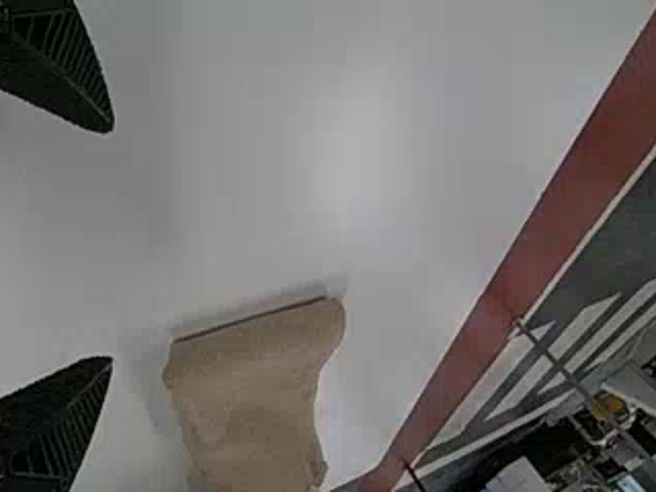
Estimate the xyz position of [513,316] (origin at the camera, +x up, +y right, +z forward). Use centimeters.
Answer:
(-53.0, 137.8, 345.1)

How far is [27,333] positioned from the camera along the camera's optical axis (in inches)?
11.64

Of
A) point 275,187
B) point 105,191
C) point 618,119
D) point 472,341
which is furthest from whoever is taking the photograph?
point 472,341

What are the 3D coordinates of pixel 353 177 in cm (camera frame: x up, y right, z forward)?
(5.4, 1.9, 35.0)

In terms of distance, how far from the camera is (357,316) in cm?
50.2

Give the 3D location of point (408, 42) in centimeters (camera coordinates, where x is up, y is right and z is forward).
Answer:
(13.0, 5.1, 28.7)

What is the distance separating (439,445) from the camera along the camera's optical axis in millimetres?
5418

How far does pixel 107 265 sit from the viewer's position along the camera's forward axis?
292mm

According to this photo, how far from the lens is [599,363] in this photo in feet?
21.385

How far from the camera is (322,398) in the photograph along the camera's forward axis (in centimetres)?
61.2

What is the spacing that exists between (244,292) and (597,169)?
2.575 meters

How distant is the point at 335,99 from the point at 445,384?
3.901m

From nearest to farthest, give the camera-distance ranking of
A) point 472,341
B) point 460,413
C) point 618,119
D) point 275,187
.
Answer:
point 275,187
point 618,119
point 472,341
point 460,413

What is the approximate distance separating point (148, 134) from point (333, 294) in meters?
0.256

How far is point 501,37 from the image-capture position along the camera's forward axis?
32.0cm

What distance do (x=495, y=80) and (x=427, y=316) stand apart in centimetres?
31.9

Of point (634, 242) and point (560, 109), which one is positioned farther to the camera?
point (634, 242)

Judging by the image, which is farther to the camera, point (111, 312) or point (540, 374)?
point (540, 374)

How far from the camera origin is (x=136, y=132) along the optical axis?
0.240 meters

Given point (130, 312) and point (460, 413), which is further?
point (460, 413)

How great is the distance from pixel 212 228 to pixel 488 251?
35.1 cm

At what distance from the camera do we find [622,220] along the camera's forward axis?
10.382ft

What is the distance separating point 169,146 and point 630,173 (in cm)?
305.3
